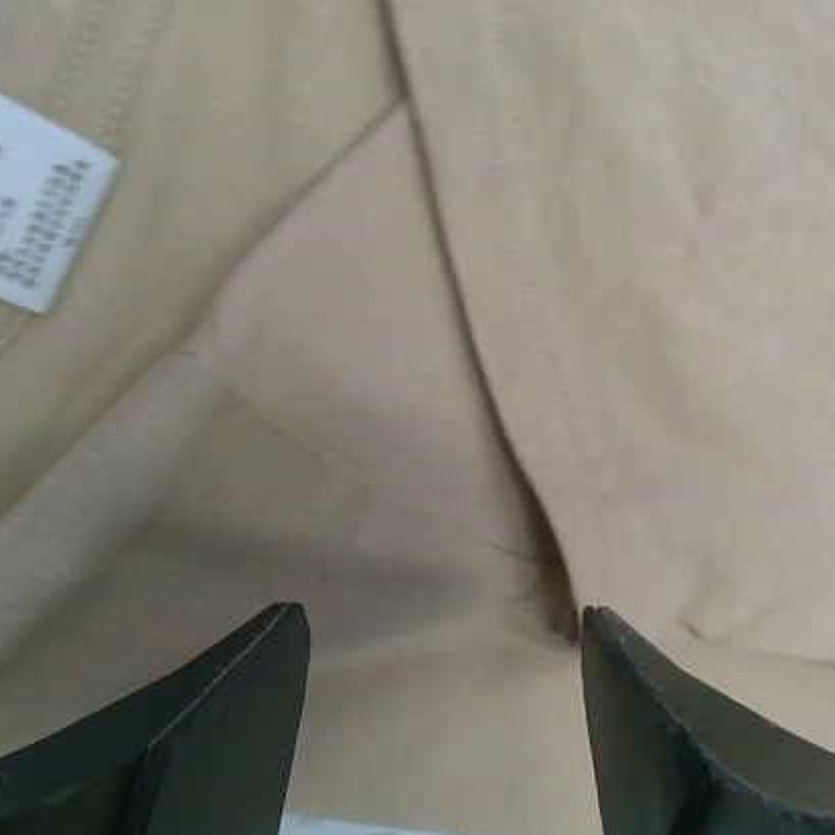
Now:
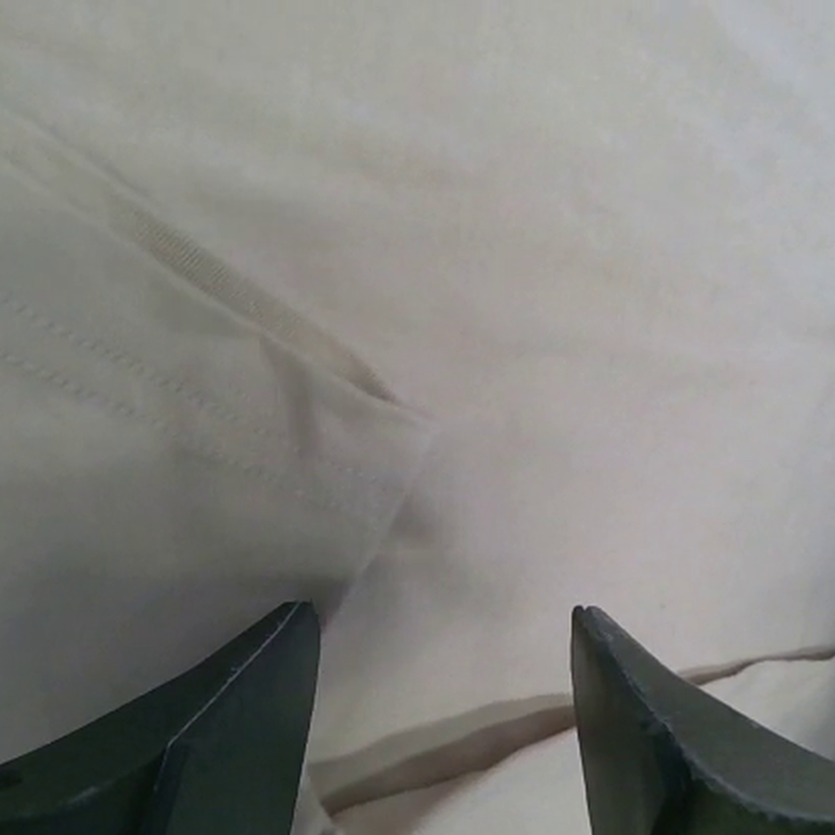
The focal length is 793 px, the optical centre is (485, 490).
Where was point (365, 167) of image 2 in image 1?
out of view
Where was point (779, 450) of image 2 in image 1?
out of view
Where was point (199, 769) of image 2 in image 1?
on the gripper
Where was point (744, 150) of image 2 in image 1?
out of view
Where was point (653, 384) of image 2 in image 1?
out of view
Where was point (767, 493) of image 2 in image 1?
out of view
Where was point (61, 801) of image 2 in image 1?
on the gripper
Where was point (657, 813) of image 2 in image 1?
on the gripper
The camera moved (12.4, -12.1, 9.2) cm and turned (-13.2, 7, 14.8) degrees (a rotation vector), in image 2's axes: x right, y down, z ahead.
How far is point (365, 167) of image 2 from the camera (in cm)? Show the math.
Same point in image 1: out of view, so can't triangulate
Depth by eye: about 14.4 cm
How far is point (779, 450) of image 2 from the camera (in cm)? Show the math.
Same point in image 1: out of view, so can't triangulate
Depth by eye: about 25.0 cm
